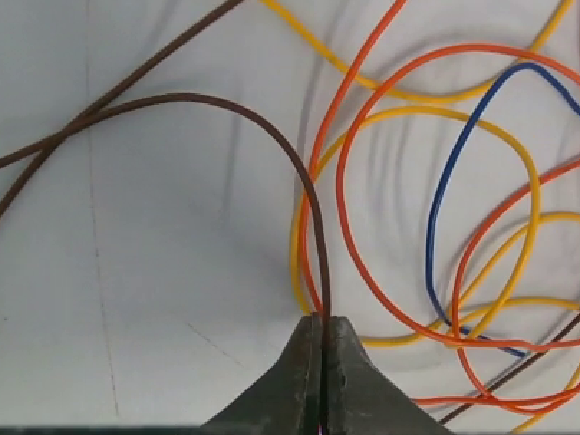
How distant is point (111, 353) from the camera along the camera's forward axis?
0.473ft

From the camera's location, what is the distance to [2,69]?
4.66 inches

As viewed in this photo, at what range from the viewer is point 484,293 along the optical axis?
0.17m

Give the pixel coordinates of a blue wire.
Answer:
(434, 217)

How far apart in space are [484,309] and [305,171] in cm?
7.9

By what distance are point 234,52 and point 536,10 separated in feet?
0.27

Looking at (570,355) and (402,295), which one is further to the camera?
(570,355)

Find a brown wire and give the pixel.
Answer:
(175, 96)

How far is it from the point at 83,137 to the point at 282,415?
0.08 meters

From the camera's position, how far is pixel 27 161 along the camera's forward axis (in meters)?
0.12

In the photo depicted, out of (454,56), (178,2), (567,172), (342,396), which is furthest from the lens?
(567,172)

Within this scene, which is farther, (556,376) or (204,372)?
(556,376)

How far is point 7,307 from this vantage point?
0.437 feet

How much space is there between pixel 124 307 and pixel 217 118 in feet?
0.17

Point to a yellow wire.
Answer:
(441,99)

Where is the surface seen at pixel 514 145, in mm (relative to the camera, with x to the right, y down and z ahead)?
(63, -20, 155)

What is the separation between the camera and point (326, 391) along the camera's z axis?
0.09 metres

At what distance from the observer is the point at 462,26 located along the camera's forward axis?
14.2cm

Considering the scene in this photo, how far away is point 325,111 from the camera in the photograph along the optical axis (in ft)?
0.46

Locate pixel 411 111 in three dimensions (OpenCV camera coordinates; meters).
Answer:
(0.031, -0.027, 0.142)
